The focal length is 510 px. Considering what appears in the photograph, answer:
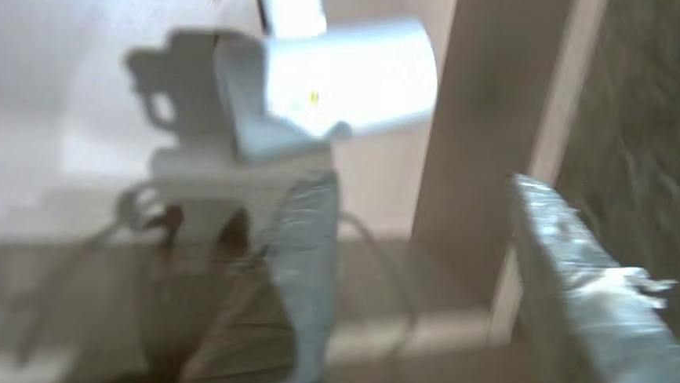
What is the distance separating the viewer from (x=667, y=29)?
0.279 meters

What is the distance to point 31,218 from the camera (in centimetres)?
29.4

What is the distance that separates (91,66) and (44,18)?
0.029 meters

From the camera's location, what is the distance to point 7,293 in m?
0.276

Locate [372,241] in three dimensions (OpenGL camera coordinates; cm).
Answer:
(2.4, -3.7, -36.8)

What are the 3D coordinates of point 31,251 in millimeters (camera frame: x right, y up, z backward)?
(-176, -35, -302)

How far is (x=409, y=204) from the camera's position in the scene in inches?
14.58

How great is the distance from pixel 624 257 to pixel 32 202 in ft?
1.161

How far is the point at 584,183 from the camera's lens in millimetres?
337

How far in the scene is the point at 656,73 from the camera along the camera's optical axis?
28.6 centimetres

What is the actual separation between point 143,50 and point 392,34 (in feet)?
0.473

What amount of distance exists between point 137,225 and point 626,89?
314 millimetres

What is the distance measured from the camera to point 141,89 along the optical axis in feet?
0.951

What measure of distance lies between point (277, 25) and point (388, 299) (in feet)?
0.584

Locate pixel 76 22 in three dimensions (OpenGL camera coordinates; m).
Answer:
(-0.133, 0.085, -0.271)

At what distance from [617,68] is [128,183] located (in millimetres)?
309

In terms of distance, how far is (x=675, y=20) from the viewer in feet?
0.900

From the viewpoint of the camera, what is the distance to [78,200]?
0.298 meters
